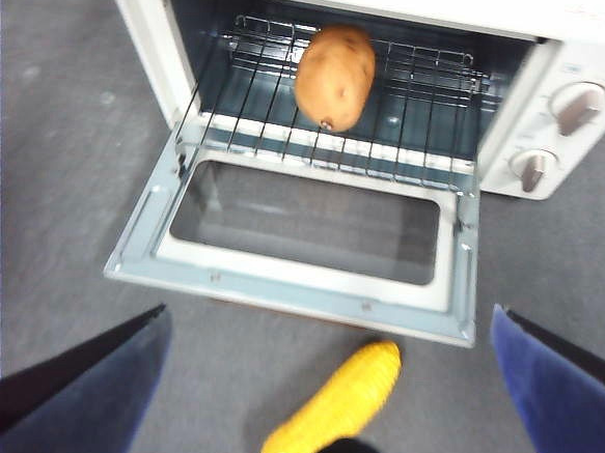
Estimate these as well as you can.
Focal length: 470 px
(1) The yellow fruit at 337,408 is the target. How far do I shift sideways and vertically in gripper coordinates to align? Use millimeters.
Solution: Move 2mm to the left and 166mm down.
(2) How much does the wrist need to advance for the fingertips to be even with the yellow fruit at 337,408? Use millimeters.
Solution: About 145mm, forward only.
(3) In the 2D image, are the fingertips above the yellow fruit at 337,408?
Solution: Yes.
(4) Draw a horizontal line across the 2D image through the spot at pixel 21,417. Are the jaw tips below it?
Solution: No.
